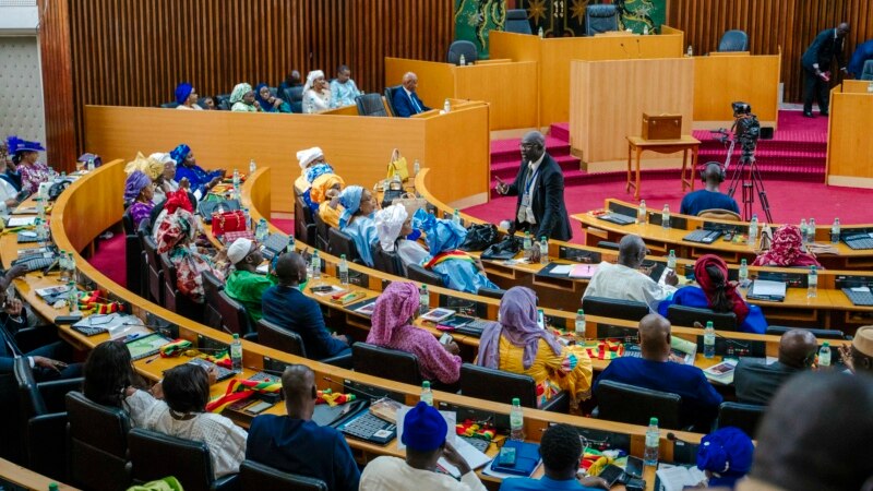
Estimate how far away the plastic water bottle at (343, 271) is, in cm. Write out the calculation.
Opposite edges: (343, 254), (344, 284)
True size: about 22.0 cm
Size in pixels = sqrt((344 - 343)^2 + (284 - 254)^2) = 30 px
Focal length: about 1100 px
Distance = focal length * true size / size in pixels = 1100 * 22.0 / 30 = 806.7 cm
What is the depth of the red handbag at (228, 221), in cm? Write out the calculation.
Opposite edges: (211, 225), (246, 221)
True size: about 29.9 cm
Size in pixels = sqrt((246 - 211)^2 + (225 - 221)^2) = 35 px
Distance = focal length * true size / size in pixels = 1100 * 29.9 / 35 = 939.7 cm
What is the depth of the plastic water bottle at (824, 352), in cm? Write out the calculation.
Opposite edges: (825, 341), (824, 366)
True size: about 13.4 cm
Size in pixels = sqrt((825 - 824)^2 + (366 - 341)^2) = 25 px
Distance = focal length * true size / size in pixels = 1100 * 13.4 / 25 = 589.6 cm
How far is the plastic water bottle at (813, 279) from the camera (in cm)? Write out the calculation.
Opposite edges: (812, 265), (812, 297)
True size: about 22.5 cm
Size in pixels = 297 - 265 = 32 px
Distance = focal length * true size / size in pixels = 1100 * 22.5 / 32 = 773.4 cm
